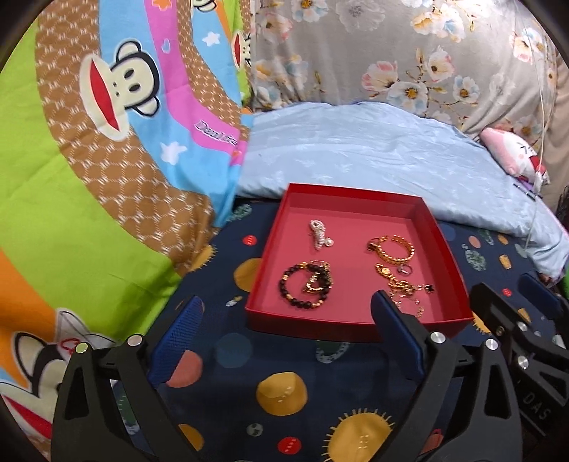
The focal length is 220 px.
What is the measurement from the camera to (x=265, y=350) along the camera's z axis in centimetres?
20.0

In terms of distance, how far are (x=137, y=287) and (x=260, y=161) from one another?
0.350m

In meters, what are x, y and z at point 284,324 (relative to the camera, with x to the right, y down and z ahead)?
(0.000, 0.087, 0.192)

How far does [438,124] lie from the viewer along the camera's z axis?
810 mm

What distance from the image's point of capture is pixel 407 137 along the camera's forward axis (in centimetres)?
66.6

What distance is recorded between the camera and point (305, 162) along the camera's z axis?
1.470ft

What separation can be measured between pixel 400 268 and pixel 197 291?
0.900ft

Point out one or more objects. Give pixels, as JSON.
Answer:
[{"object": "dark bead bracelet", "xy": [306, 286]}]

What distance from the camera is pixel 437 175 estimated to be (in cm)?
44.2

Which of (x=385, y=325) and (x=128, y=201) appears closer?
(x=385, y=325)

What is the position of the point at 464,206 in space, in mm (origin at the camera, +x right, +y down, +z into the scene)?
(371, -51, 337)

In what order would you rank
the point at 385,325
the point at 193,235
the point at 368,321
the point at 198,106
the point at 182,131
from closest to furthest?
the point at 385,325 → the point at 368,321 → the point at 193,235 → the point at 182,131 → the point at 198,106

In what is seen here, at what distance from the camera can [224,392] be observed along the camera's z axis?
0.162 m

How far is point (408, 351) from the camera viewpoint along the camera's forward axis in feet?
0.217

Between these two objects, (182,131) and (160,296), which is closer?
(160,296)

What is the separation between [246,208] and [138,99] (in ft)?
1.002

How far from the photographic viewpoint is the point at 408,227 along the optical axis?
34.1 cm

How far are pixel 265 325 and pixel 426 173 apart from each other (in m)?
0.491
